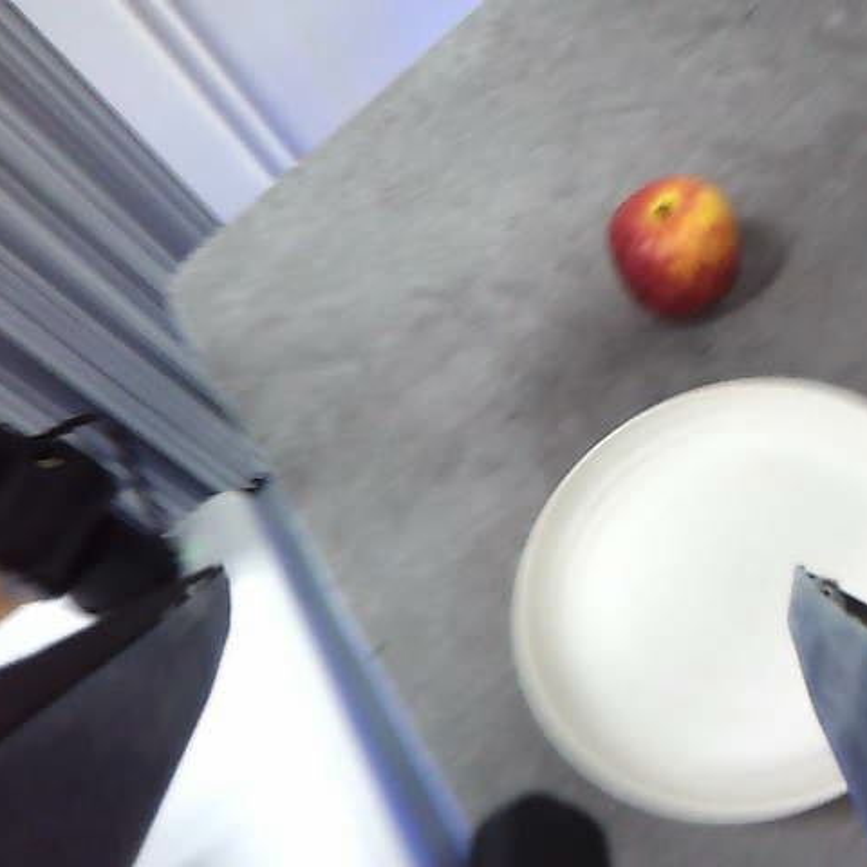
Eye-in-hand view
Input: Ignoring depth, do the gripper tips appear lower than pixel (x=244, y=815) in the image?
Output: no
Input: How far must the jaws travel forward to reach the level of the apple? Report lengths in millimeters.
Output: 334
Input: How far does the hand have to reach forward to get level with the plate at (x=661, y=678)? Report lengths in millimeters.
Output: 190
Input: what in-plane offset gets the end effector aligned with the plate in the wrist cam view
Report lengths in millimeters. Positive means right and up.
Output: [61, -167]
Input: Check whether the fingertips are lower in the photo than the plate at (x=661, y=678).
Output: no
